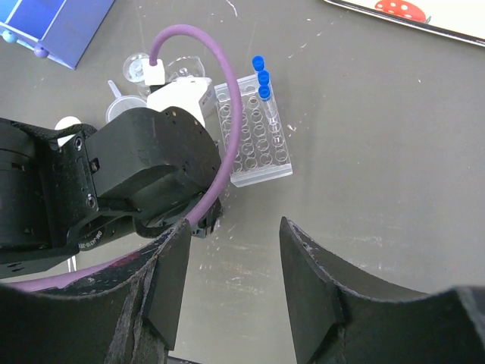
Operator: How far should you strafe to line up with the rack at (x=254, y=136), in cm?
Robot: Right by 2.0 centimetres
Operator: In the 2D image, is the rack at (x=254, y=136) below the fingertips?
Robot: No
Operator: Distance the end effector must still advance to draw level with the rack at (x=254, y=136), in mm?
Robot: Approx. 226 millimetres
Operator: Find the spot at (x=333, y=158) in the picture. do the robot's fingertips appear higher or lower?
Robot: Lower
